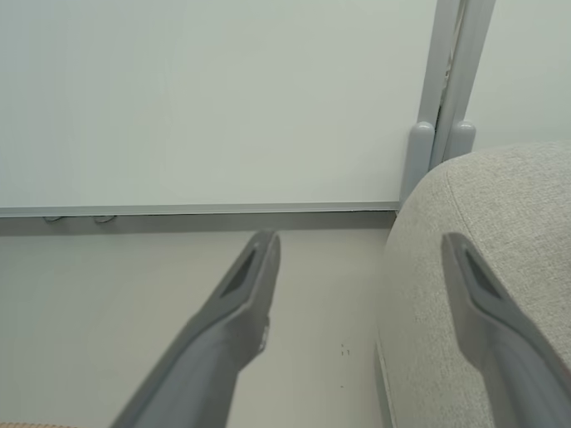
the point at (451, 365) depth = 25.7 centimeters
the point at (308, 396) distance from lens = 53.4 centimeters
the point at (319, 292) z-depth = 66.6 centimeters
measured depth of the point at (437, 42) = 54.5 centimeters
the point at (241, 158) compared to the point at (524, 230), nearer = The point at (524, 230)
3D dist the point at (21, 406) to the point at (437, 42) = 72.9 centimeters
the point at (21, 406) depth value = 55.3 centimeters
